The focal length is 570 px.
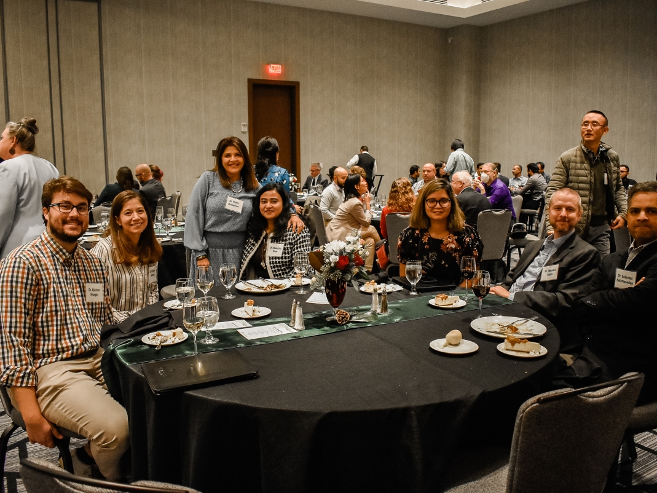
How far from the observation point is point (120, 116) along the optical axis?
32.7ft

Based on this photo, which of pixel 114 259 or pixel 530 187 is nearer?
pixel 114 259

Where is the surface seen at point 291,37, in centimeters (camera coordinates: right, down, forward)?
(-75, -418, 1139)

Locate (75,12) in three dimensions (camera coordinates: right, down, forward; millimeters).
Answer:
(-4183, -3871, 9385)

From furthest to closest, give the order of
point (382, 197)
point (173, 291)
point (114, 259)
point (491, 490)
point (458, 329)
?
point (382, 197) > point (173, 291) > point (114, 259) > point (458, 329) > point (491, 490)

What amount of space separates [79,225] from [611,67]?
11596 mm

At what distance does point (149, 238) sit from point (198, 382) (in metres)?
1.36

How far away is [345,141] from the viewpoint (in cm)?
1231

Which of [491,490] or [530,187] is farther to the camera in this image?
[530,187]

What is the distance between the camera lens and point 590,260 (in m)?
2.64

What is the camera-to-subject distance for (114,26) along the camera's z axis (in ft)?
31.9

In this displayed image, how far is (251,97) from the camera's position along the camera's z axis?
11.1 metres

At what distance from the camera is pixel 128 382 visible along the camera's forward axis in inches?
69.3

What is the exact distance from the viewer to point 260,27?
36.2ft

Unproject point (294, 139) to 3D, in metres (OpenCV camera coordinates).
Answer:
(-0.70, -2.21, 11.77)

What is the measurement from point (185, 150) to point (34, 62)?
280 cm

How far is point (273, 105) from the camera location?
1150 cm

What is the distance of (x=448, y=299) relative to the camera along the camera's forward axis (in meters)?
2.46

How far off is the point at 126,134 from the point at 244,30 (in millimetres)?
3036

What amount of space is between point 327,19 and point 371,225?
23.7 feet

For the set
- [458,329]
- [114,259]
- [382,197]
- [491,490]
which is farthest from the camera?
[382,197]

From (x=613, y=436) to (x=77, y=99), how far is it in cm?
1001

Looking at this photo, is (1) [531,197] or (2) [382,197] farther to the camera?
(1) [531,197]
